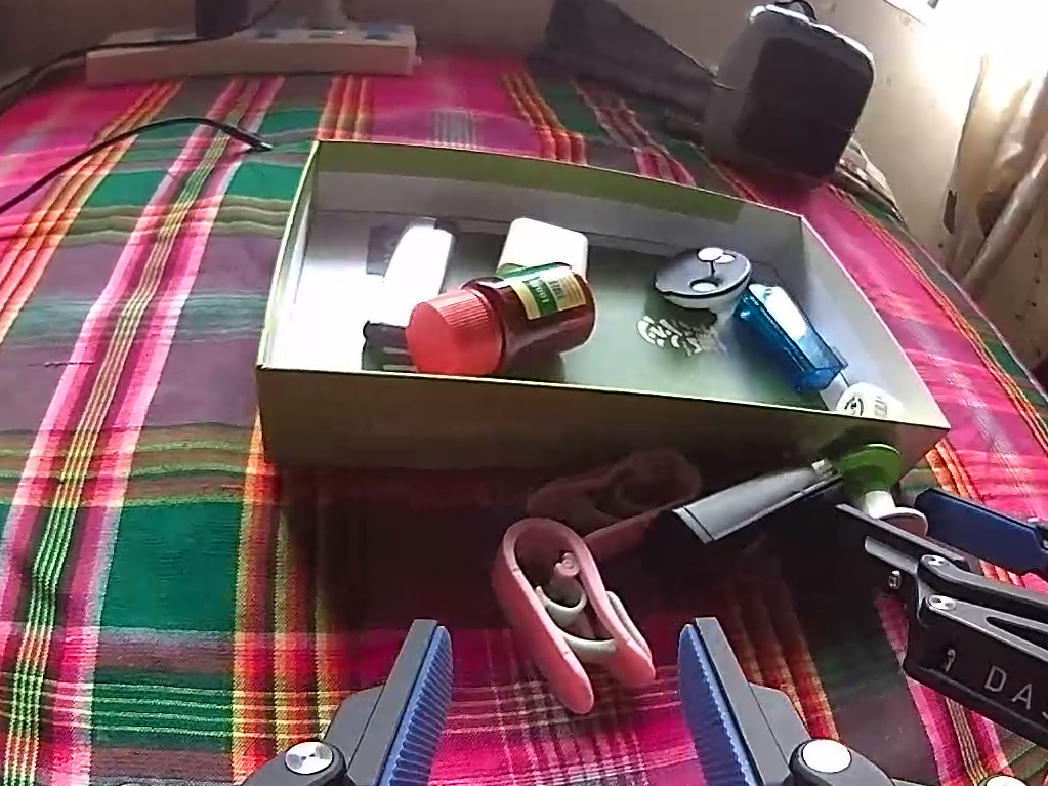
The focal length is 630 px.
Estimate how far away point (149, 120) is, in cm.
27.7
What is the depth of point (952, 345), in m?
0.349
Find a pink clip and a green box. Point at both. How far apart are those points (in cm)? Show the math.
Pink clip: at (558, 607), depth: about 14.7 cm
Green box: at (331, 408), depth: about 14.8 cm
Gap across the image: about 7.3 cm
Depth gap = 14.8 - 14.7 = 0.1 cm
Distance = sqrt(gap across the image^2 + depth gap^2) = sqrt(7.3^2 + 0.1^2) = 7.3 cm
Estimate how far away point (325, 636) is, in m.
0.141
